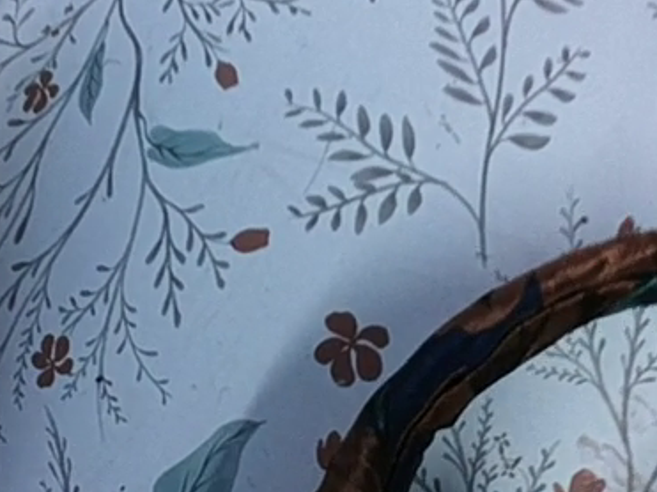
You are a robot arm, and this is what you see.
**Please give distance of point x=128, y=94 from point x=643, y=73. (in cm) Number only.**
14.5

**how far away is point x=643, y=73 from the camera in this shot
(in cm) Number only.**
13.7

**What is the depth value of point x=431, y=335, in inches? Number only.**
5.1

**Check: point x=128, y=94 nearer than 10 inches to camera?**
yes

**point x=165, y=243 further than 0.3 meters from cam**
no

